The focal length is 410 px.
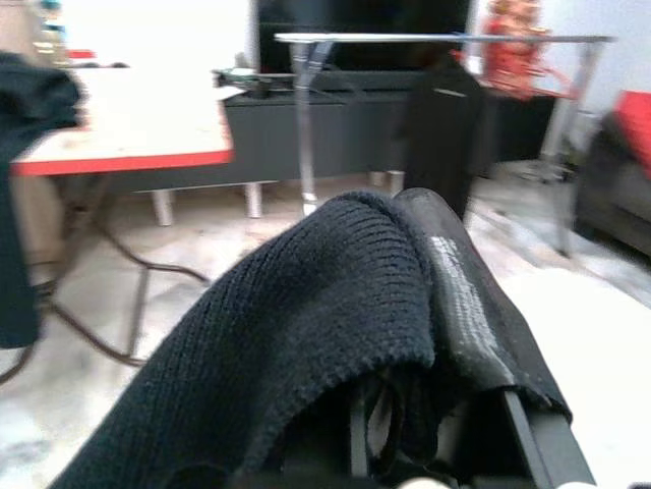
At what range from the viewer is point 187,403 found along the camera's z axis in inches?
2.45

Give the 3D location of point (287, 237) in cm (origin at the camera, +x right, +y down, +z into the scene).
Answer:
(-0.6, 0.0, 6.5)

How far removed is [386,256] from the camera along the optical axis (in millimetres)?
61

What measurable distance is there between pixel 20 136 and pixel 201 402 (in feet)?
2.094

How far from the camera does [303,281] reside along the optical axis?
0.063 meters

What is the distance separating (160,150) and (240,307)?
57.2cm

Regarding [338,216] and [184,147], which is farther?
[184,147]

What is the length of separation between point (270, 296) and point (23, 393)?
3.889ft

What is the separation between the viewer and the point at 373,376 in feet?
0.206

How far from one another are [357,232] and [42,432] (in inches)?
43.25

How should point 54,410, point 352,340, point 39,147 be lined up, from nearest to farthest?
1. point 352,340
2. point 39,147
3. point 54,410

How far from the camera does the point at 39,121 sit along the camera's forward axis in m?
0.573

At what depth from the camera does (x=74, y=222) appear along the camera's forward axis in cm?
77.7

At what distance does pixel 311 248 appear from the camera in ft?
0.207

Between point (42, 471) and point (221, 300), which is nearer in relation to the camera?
point (221, 300)

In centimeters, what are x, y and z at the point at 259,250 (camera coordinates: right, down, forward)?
(-1.0, 0.2, 6.5)

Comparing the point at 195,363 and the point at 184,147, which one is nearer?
the point at 195,363

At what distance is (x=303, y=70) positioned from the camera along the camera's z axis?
1.113m

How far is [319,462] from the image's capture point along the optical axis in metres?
0.061

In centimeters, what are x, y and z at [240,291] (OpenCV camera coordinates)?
(-1.3, 0.8, 6.2)

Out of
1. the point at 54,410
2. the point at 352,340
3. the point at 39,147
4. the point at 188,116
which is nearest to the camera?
the point at 352,340

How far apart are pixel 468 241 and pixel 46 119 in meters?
0.688
